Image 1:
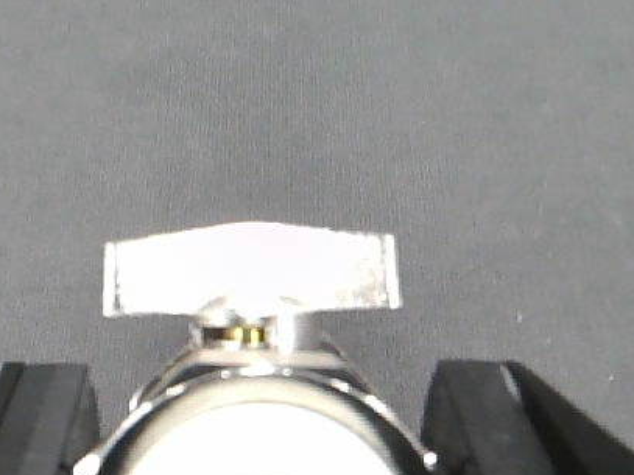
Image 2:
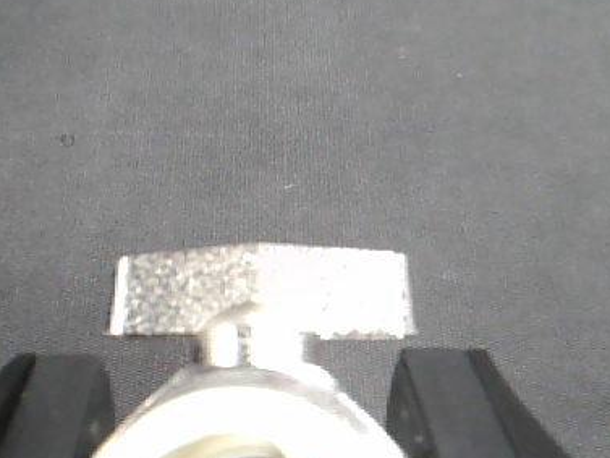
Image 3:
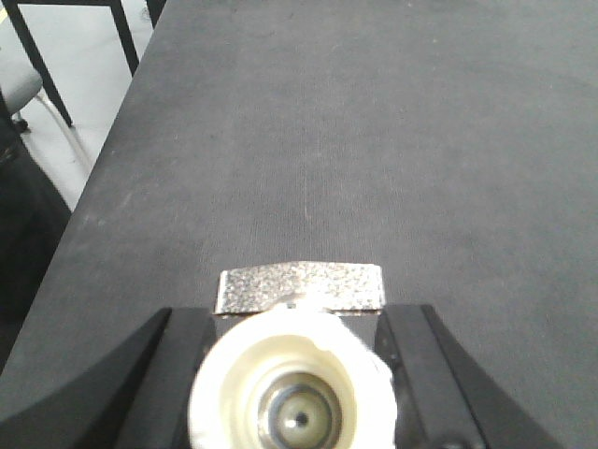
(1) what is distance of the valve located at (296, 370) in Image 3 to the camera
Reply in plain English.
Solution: Maybe 10.1 centimetres.
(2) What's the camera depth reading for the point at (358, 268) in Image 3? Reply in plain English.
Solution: Depth: 12.4 centimetres.
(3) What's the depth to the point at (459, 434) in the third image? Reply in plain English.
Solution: About 7.2 centimetres from the camera.
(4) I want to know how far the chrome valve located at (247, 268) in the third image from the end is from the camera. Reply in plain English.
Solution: Looks like 13.6 centimetres.
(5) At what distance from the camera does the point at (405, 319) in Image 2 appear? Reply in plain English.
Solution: It's roughly 12.3 centimetres from the lens.
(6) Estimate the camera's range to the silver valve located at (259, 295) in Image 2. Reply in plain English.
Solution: 11.3 centimetres or so.
